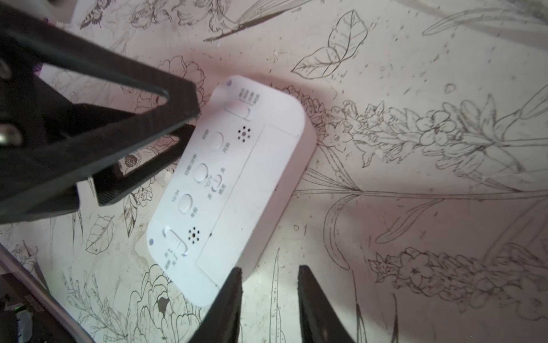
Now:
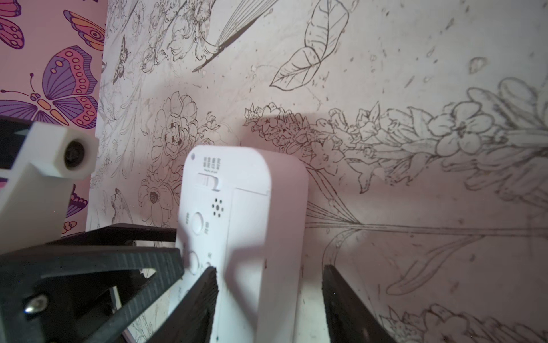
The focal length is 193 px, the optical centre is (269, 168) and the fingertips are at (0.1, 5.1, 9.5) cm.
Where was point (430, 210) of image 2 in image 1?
[412, 181]
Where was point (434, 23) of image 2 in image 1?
[427, 55]
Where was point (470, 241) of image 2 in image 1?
[435, 202]
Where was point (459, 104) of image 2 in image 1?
[437, 112]
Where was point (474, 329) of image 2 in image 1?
[432, 261]
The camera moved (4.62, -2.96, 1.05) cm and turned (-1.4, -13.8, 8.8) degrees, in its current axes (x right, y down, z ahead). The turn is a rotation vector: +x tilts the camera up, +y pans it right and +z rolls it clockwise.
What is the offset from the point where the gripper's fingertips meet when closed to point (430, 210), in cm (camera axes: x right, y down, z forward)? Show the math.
In image 1: (412, 181)
Lens distortion: small
Corrected for the turn = (412, 181) rotated by (1.4, 13.8, -8.8) degrees = (502, 147)
Disparity in x = 502 - 430 = 72 px
Pixels from centre = 502 - 269 = 233 px
Depth = (focal length × move right - pixels from centre × move ahead) / disparity = (193 × 4.62 - 233 × 1.05) / 72 = (891.66 - 244.65) / 72 = 647.01 / 72 = 9.0 cm
Right of the camera ≈ 7.5 cm
Down from the camera ≈ 1.8 cm
From the fingertips = (right, down, depth) - fingertips = (7.5, 1.8, 9.0) - (0.1, 5.1, 9.5) = (7.4, -3.3, -0.5) cm
Would the fingertips close on that exact spot? no
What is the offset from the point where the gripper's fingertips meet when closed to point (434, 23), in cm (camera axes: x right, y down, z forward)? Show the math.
In image 1: (427, 55)
Lens distortion: small
Corrected for the turn = (427, 55) rotated by (1.4, 13.8, -8.8) degrees = (502, -18)
Disparity in x = 502 - 434 = 68 px
Pixels from centre = 502 - 269 = 233 px
Depth = (focal length × move right - pixels from centre × move ahead) / disparity = (193 × 4.62 - 233 × 1.05) / 68 = (891.66 - 244.65) / 68 = 647.01 / 68 = 9.5 cm
Right of the camera ≈ 8.2 cm
Down from the camera ≈ -6.7 cm
From the fingertips = (right, down, depth) - fingertips = (8.2, -6.7, 9.5) - (0.1, 5.1, 9.5) = (8.1, -11.8, 0.0) cm
Would the fingertips close on that exact spot? no
